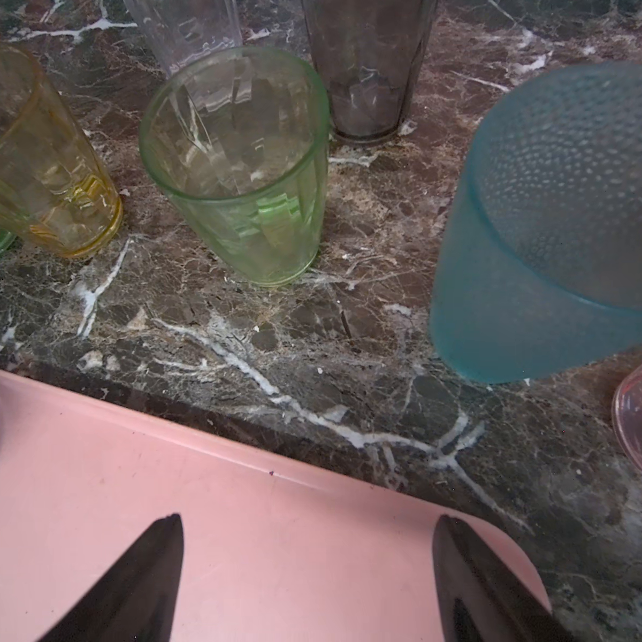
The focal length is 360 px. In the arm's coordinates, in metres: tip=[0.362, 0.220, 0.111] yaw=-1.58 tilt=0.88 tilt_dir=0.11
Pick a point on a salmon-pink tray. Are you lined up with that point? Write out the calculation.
Salmon-pink tray: at (307, 547)
Going straight down, the gripper lands at: (328, 519)
Offset right in the picture ≈ -0.010 m
Offset up in the picture ≈ -0.011 m
Picture right, in the arm's axes = (cos(yaw), sin(yaw)) = (cos(-1.58), sin(-1.58)) = (-0.009, -1.000)
Picture up, in the arm's axes = (-sin(yaw), cos(yaw)) = (1.000, -0.009)
Move = offset right · picture right + offset up · picture up = -0.010 · (-0.009, -1.000) + (-0.011) · (1.000, -0.009) = (-0.011, 0.010) m
Goal = tip + move = (0.362, 0.220) + (-0.011, 0.010) = (0.351, 0.230) m
Length of the move = √((-0.011)² + 0.010²) = 0.015 m
Lined up (within 0.02 m)? 0.015 < 0.02, so yes
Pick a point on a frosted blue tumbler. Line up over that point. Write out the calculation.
Frosted blue tumbler: at (628, 210)
Going straight down, the gripper lands at: (328, 519)
Offset right in the picture ≈ 0.121 m
Offset up in the picture ≈ 0.100 m
Picture right, in the arm's axes = (cos(yaw), sin(yaw)) = (cos(-1.58), sin(-1.58)) = (-0.009, -1.000)
Picture up, in the arm's axes = (-sin(yaw), cos(yaw)) = (1.000, -0.009)
Move = offset right · picture right + offset up · picture up = 0.121 · (-0.009, -1.000) + 0.100 · (1.000, -0.009) = (0.099, -0.122) m
Goal = tip + move = (0.362, 0.220) + (0.099, -0.122) = (0.461, 0.098) m
Length of the move = √(0.099² + (-0.122)²) = 0.157 m
Lined up to begin with (within 0.02 m)? 0.157 ≥ 0.02, so no
